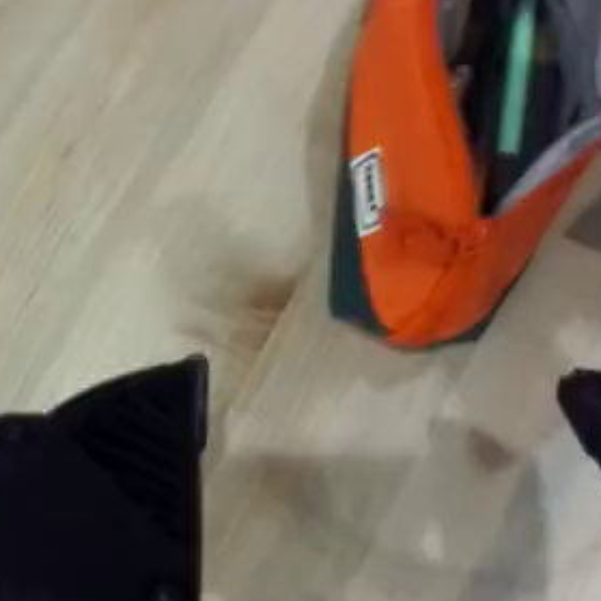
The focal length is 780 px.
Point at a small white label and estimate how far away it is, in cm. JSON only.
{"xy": [367, 169], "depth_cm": 36.3}
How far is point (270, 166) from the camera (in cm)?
42.0
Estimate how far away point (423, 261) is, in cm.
33.0
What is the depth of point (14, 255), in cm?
42.0
